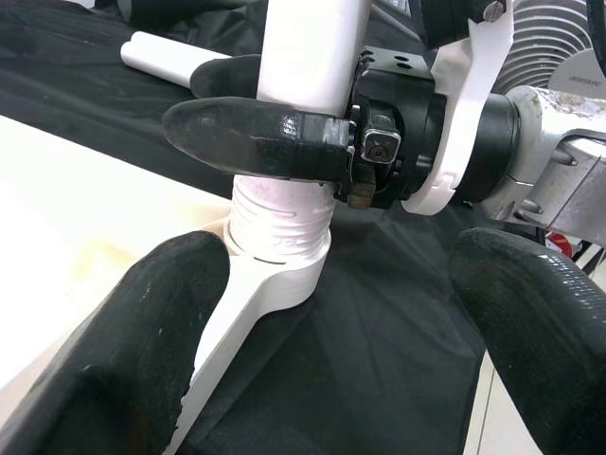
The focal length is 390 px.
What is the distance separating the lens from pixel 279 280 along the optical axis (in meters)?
0.208

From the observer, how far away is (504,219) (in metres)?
0.160

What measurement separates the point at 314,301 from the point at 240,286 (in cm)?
6.7

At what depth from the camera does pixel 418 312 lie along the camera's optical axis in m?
0.248

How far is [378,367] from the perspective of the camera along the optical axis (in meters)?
0.217

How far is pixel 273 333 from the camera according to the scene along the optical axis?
0.225 metres

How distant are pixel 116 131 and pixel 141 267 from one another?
30.3cm

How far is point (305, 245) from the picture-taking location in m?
0.202

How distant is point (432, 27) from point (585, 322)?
0.304ft

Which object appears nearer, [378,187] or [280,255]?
[378,187]

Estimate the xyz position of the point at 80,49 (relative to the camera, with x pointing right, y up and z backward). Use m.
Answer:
(-0.269, 0.210, -0.452)

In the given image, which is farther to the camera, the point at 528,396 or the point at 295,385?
the point at 295,385

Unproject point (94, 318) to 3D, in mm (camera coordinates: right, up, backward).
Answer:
(-34, -15, -62)

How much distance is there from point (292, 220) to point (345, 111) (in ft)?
0.195

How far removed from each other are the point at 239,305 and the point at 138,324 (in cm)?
12.8

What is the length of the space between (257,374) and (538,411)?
6.28 inches

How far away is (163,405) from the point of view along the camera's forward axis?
6.6cm

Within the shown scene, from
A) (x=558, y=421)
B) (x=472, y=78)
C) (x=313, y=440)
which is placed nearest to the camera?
(x=558, y=421)

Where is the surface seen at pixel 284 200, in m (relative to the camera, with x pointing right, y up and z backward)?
(-0.010, 0.012, -0.175)

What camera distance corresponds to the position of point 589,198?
143 mm

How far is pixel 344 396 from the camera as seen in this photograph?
0.202m

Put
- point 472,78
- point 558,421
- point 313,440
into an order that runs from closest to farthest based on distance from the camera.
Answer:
point 558,421 → point 472,78 → point 313,440
